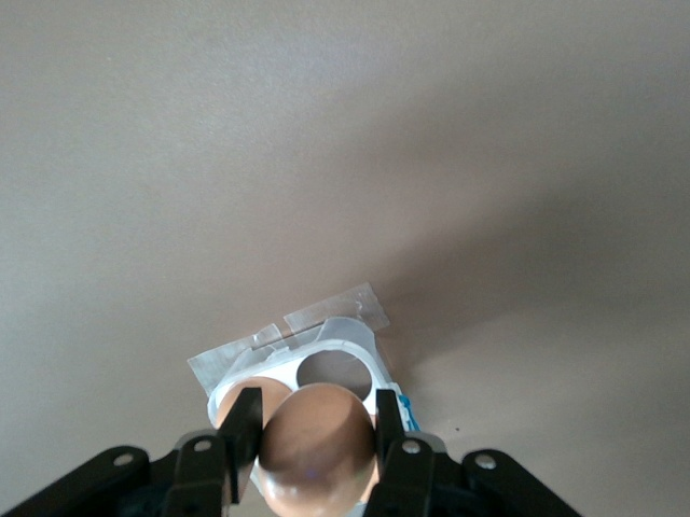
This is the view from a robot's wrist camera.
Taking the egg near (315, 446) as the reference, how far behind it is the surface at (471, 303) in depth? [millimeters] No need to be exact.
Roughly 106 millimeters.
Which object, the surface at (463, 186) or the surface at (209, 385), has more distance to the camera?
The surface at (209, 385), it's more distant.
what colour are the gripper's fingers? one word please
black
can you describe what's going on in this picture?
a gripper with two dark fingers is around a brown egg, seen from above. behind it is a white holder with round openings and some clear tape stuck to it, with at least one more egg by it. the surface around it is plain and greyish, with a soft shadow off to the right.
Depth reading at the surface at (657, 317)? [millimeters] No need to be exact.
Roughly 235 millimeters.
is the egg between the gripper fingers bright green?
no, it's brown
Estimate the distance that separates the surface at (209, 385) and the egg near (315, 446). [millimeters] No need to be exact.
My estimate is 164 millimeters.
